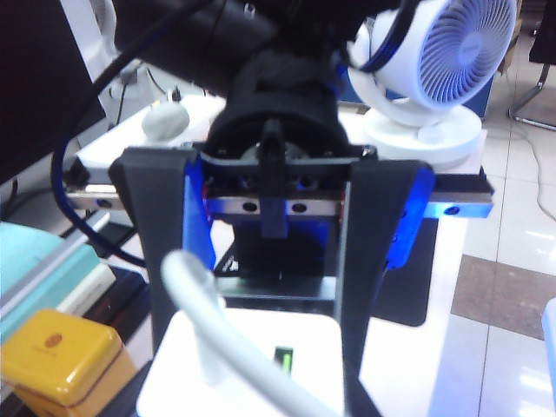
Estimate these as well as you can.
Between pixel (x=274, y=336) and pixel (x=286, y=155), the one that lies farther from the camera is pixel (x=286, y=155).
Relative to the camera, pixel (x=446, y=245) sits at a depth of 0.527 meters.
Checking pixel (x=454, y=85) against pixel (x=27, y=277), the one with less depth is pixel (x=27, y=277).
